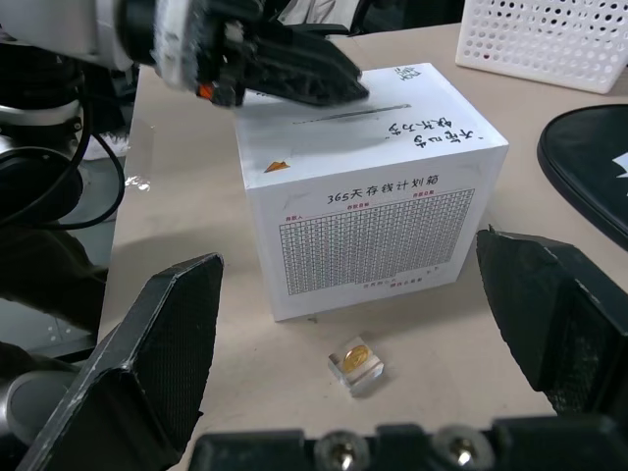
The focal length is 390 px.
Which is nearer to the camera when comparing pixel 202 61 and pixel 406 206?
pixel 202 61

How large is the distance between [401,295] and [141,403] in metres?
0.280

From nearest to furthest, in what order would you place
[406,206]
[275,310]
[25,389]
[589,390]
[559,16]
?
1. [589,390]
2. [406,206]
3. [275,310]
4. [25,389]
5. [559,16]

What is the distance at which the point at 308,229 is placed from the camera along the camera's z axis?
0.820ft

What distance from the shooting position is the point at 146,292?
74mm

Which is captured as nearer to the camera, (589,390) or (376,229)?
(589,390)

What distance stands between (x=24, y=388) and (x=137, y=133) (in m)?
0.327

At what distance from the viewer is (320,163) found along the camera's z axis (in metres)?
0.233

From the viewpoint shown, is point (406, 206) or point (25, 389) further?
point (25, 389)

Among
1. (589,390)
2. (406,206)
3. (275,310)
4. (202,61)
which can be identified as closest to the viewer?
(589,390)

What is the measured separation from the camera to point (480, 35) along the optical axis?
1.835ft

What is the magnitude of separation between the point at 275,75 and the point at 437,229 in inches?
5.89

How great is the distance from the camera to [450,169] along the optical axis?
24.1 centimetres

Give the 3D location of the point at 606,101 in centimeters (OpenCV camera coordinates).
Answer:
(38.2, -17.2, 50.0)

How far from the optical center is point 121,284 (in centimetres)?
35.1

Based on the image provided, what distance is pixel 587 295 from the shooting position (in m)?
0.063

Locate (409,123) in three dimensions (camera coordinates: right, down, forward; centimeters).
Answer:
(6.5, -7.4, 25.9)

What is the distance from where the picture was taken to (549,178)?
0.402 metres

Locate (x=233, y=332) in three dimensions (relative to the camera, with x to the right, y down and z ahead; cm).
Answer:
(-6.3, 7.9, 31.3)

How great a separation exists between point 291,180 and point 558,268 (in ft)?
0.552

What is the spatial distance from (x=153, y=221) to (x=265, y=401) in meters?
0.228

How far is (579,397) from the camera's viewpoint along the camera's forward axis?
6.5 cm

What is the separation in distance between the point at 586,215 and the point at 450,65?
1.139 ft
